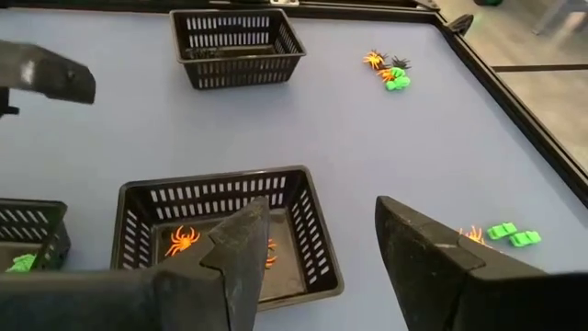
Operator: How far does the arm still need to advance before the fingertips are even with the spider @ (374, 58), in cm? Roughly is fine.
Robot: Close to 41 cm.
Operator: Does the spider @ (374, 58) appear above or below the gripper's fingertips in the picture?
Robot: In the picture, the spider @ (374, 58) is above the gripper's fingertips.
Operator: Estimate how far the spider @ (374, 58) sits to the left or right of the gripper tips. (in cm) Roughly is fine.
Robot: 12 cm right, approximately.
